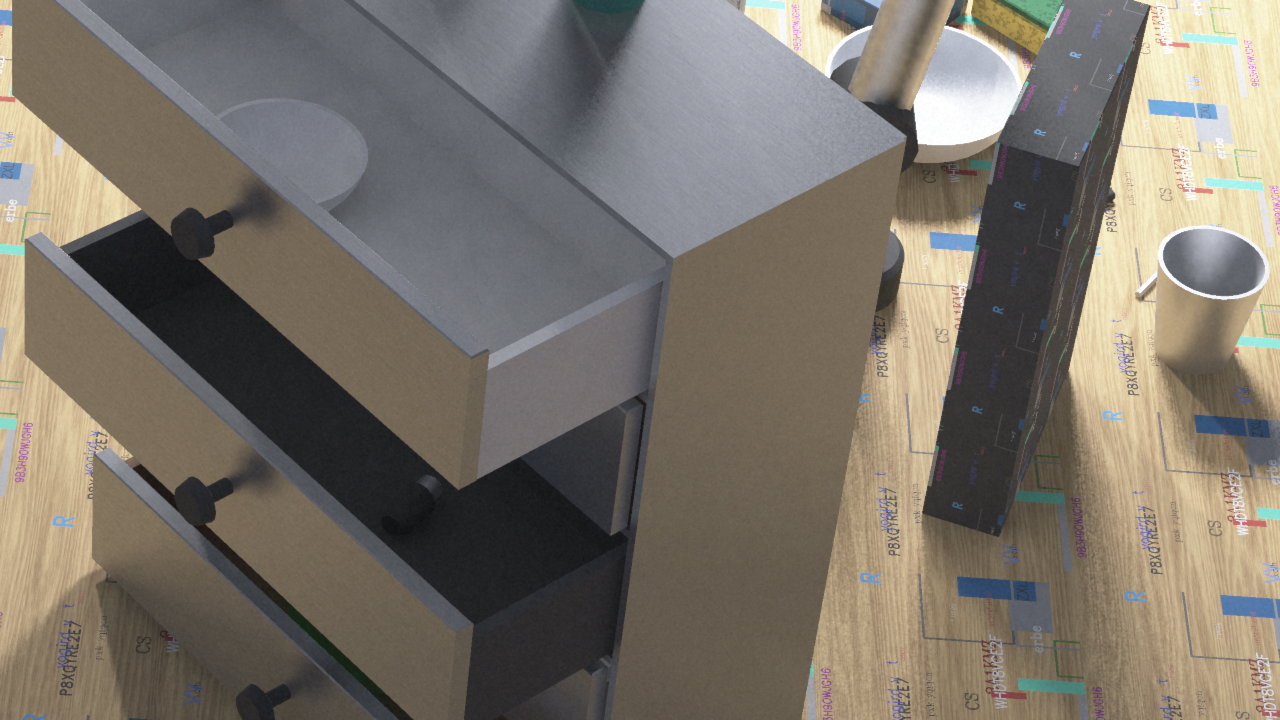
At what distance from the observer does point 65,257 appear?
235.5 centimetres

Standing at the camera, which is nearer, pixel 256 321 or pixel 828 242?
pixel 828 242

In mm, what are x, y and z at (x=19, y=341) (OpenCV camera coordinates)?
(-408, -12, 2734)

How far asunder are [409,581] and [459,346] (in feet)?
0.657

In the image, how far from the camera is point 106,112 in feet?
7.263

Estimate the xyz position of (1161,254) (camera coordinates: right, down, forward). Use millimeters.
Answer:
(351, -71, 2793)

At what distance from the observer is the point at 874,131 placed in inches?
85.95

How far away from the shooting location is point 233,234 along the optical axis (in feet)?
7.092

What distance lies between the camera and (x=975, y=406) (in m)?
2.623

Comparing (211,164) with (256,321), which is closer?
(211,164)

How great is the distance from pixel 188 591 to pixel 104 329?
0.752 ft

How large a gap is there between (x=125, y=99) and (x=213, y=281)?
308 millimetres

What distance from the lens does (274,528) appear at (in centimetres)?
227.4

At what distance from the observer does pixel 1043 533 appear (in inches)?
106.05

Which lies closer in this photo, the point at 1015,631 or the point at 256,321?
the point at 256,321

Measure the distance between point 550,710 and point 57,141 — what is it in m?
0.742

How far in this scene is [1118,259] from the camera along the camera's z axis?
2908 millimetres
